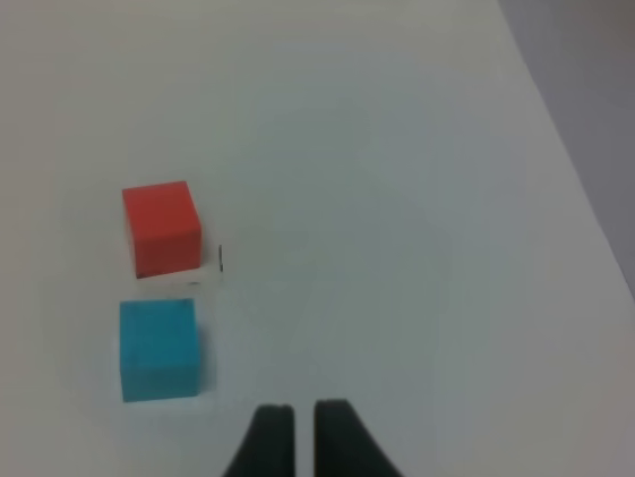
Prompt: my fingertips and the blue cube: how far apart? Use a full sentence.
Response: From the end effector fingertips to the blue cube it is 252 millimetres.

